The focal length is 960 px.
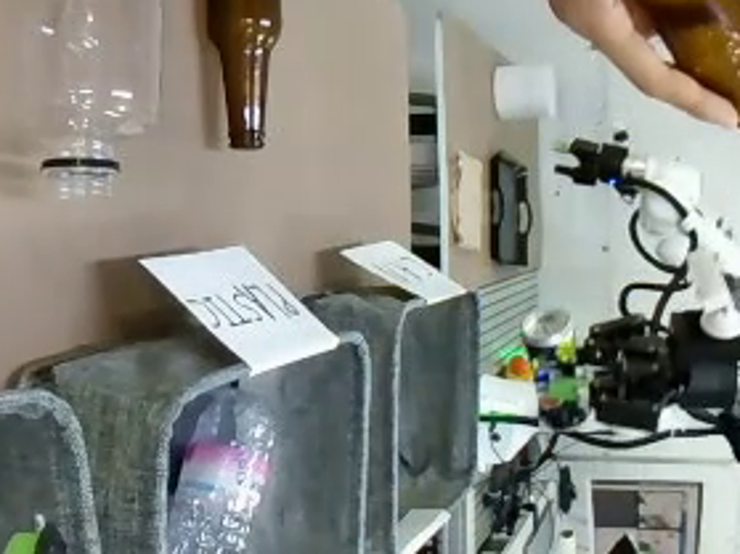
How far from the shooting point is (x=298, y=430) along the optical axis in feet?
2.356

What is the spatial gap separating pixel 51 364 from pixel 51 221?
0.080 m

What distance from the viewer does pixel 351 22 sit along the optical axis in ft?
3.136

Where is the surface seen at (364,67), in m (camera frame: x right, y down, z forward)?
(-0.003, -0.218, 0.987)

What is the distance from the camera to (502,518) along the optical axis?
2450 millimetres

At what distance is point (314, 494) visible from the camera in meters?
0.720

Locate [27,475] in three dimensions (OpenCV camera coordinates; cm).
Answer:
(-14.9, 8.7, 39.6)

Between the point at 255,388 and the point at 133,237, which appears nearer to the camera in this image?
the point at 133,237

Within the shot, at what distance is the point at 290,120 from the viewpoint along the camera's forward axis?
0.811 metres

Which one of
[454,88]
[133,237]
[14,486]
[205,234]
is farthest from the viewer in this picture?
[454,88]

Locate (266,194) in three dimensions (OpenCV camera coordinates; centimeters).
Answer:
(-8.3, -6.7, 77.3)

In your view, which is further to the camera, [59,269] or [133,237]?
[133,237]

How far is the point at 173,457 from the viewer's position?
0.608 m

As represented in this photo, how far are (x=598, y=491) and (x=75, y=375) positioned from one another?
278.7 cm

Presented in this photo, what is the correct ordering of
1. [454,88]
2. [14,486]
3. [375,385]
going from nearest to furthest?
[14,486] < [375,385] < [454,88]

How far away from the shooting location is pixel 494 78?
245.4cm

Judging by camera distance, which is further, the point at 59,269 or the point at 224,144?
the point at 224,144

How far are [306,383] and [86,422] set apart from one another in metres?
0.270

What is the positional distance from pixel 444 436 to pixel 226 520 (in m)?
0.471

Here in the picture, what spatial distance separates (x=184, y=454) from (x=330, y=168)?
1.199 ft

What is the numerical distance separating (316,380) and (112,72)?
1.018 ft

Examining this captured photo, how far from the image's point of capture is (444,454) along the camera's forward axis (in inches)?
41.11

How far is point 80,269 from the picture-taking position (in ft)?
1.780
